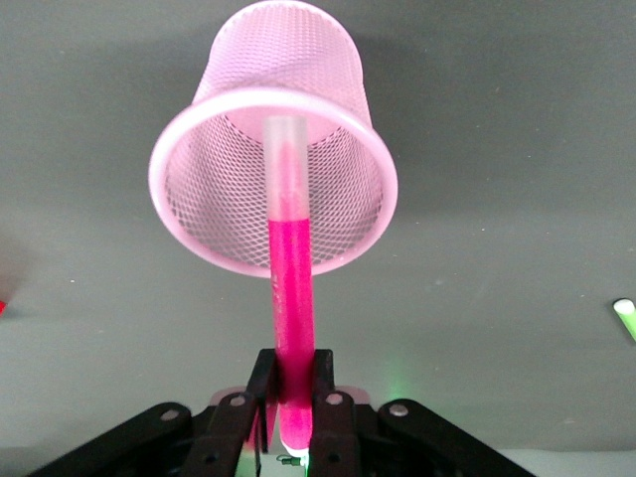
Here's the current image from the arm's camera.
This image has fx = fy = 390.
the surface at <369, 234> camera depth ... 16 centimeters.
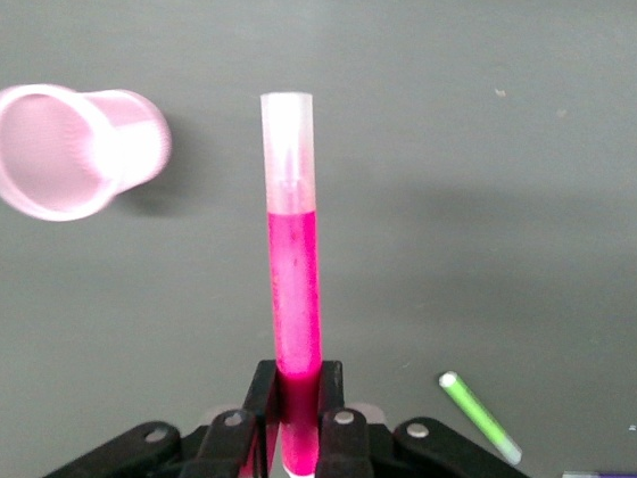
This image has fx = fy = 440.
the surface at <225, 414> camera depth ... 12 centimeters.
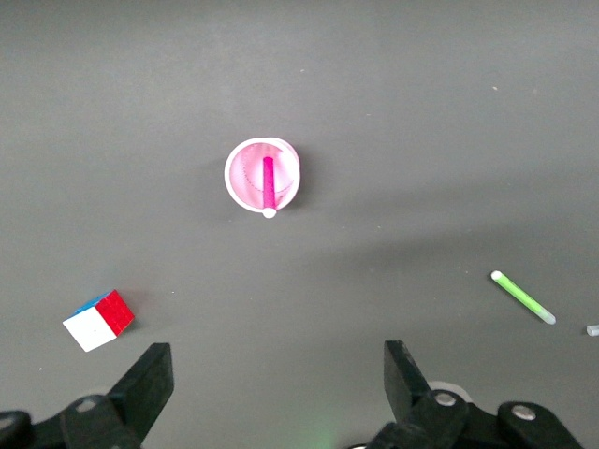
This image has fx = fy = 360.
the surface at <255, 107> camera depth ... 51 centimeters.
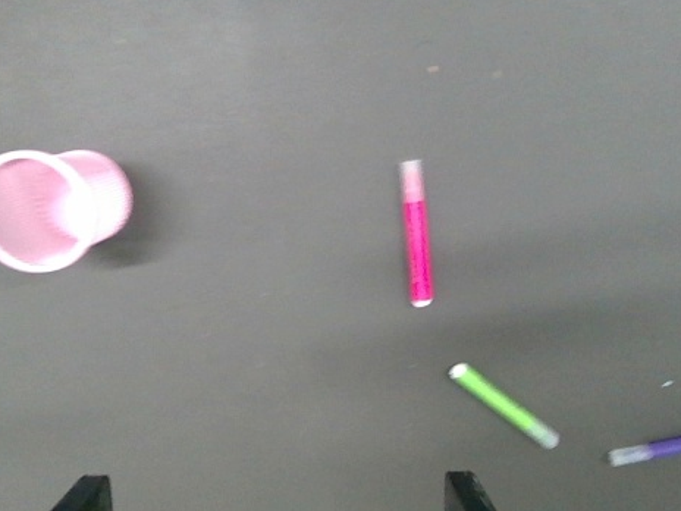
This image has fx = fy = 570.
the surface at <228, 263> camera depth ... 52 centimeters.
